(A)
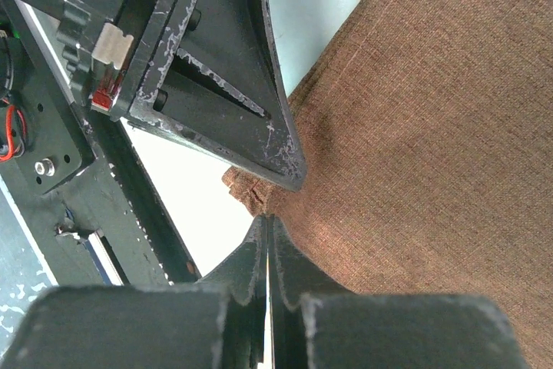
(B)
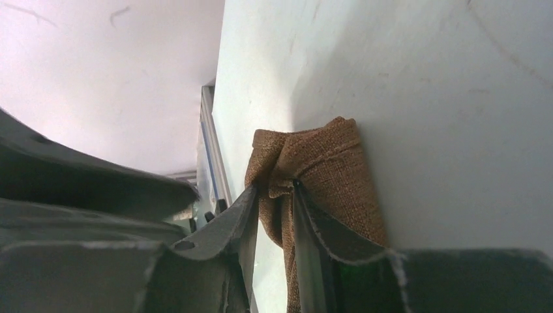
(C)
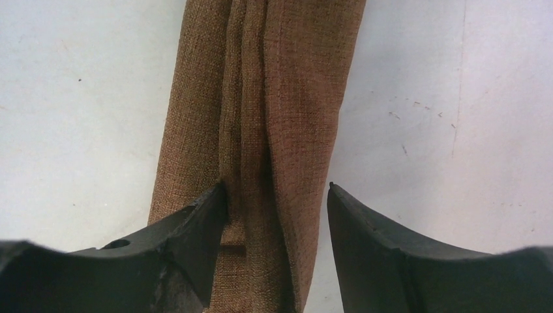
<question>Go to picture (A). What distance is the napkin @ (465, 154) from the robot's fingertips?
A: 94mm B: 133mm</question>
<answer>A</answer>
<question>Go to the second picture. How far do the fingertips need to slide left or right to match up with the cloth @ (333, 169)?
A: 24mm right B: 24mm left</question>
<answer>A</answer>
